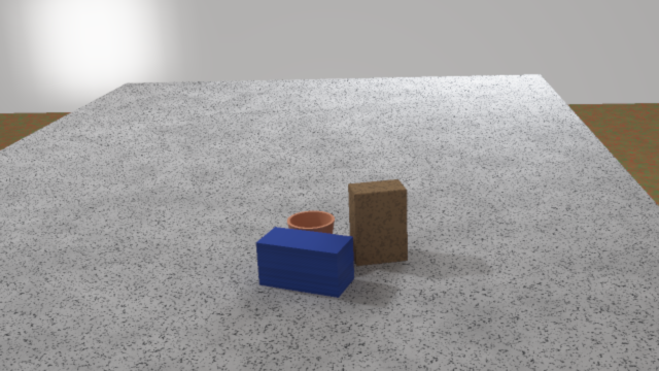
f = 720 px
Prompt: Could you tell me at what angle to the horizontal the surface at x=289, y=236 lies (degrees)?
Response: 0

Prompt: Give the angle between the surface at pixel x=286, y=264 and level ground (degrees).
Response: 90

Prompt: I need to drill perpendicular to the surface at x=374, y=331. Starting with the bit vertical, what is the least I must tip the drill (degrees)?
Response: 0

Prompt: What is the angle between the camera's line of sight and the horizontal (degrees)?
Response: 19

